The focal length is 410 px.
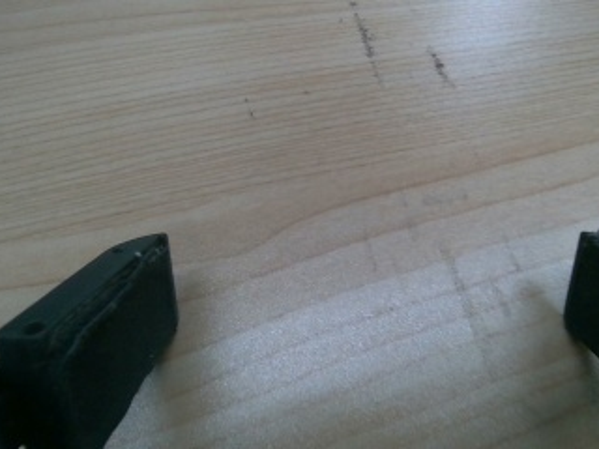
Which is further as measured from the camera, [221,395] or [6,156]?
[6,156]

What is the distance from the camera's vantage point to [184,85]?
0.446 ft

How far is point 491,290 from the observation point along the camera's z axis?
0.098 m

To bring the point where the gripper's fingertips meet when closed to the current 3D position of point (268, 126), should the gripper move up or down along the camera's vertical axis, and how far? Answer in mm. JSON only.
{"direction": "up", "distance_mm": 38}

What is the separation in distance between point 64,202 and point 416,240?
0.098 metres

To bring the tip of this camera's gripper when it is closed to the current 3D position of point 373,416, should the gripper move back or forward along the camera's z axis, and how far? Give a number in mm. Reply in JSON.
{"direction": "back", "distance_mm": 25}

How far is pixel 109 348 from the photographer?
0.067 metres

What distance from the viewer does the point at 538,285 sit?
0.097 m

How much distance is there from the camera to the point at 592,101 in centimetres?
12.2

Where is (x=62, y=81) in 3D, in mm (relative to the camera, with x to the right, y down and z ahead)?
(-79, -48, 140)

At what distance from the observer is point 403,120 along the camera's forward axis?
0.123 meters

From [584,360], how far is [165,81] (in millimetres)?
144

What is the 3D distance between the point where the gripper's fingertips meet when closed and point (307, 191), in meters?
0.023

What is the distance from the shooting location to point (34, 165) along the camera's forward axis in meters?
0.125

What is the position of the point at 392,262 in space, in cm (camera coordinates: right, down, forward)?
(2.4, 1.0, 10.3)

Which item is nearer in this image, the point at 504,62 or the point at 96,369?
the point at 96,369

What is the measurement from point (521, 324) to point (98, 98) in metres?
0.141

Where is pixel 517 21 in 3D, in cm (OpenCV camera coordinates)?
(7.9, -7.3, 14.0)

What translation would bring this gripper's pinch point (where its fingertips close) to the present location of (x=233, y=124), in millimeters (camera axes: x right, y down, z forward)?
(-38, -38, 15)

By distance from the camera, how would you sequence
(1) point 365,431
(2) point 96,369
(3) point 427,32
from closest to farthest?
(2) point 96,369
(1) point 365,431
(3) point 427,32

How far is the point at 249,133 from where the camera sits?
12.5 cm

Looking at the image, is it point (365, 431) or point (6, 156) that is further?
point (6, 156)

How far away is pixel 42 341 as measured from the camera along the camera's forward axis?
5.6 cm

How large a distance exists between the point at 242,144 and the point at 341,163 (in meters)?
0.030

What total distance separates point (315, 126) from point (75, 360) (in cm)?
9.0

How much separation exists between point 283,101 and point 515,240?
0.263ft

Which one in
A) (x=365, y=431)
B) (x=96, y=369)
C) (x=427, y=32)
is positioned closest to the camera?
(x=96, y=369)
